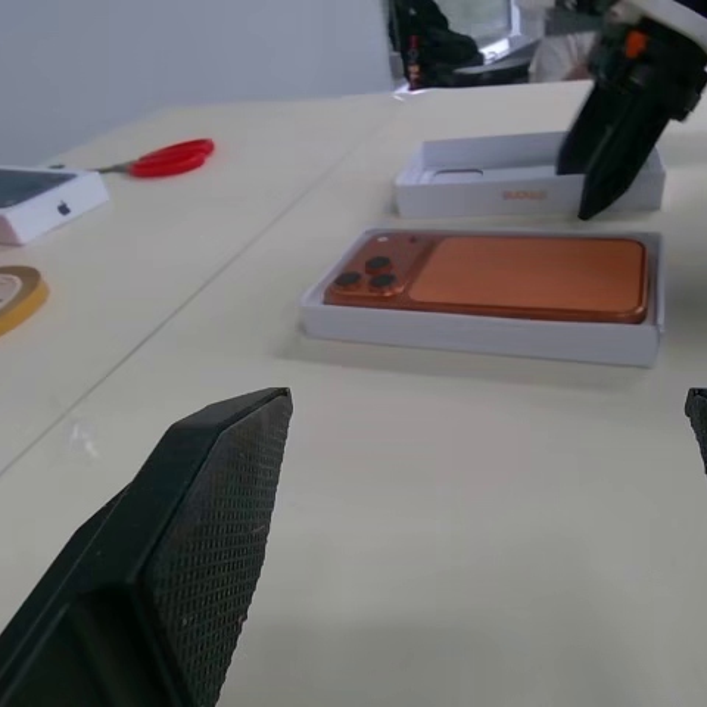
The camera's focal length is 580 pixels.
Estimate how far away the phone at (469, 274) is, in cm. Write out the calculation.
Physical span ~ 15.4 cm
Opposite edges: (340, 269), (648, 281)
Span in pixels = sqrt((648 - 340)**2 + (281 - 269)**2) = 308 px
Depth = focal length * physical span / span in pixels = 580 * 15.4 / 308 = 29.0 cm
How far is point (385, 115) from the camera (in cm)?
64.2
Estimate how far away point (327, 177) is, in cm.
49.7
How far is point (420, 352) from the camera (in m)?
0.278
